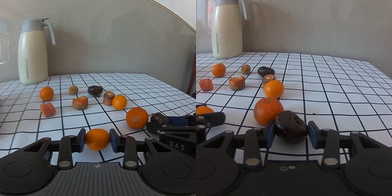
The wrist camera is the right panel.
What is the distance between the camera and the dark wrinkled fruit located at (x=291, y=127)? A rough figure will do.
Roughly 13 centimeters.
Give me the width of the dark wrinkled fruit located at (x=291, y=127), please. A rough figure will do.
Maybe 4 centimeters.
